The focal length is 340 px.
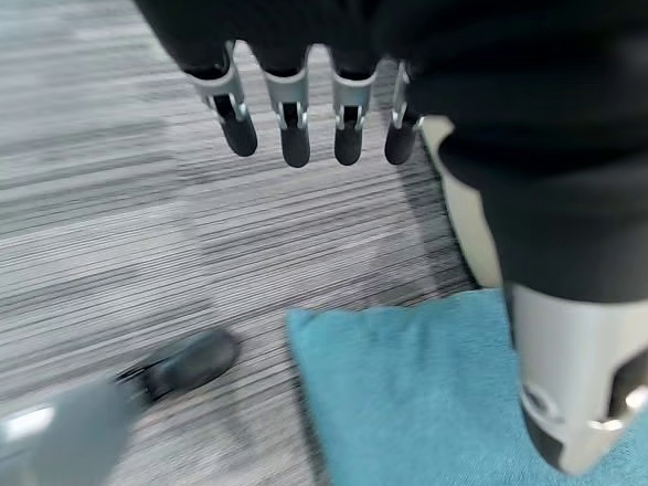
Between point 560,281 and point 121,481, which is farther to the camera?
point 121,481

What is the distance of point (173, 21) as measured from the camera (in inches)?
3.00

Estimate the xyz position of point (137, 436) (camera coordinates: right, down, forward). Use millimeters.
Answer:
(-231, 240, 418)

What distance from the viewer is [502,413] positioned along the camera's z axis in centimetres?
26.9

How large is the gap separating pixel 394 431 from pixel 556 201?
31.0cm

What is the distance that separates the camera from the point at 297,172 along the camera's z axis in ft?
1.80

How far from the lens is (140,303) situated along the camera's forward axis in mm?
456

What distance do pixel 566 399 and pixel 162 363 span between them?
1.477 ft

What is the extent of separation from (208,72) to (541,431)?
0.13 meters

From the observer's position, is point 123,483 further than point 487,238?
No

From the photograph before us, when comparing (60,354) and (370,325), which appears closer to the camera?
(370,325)

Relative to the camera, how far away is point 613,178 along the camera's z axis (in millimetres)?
48

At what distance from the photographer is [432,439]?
0.943 feet

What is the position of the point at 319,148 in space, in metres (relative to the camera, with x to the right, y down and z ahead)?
(-0.007, -0.152, 0.568)

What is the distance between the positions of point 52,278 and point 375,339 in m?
0.41

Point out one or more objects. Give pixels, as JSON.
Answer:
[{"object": "blue cushion", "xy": [407, 398]}]

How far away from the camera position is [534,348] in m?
0.07

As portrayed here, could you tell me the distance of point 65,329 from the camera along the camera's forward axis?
0.43m
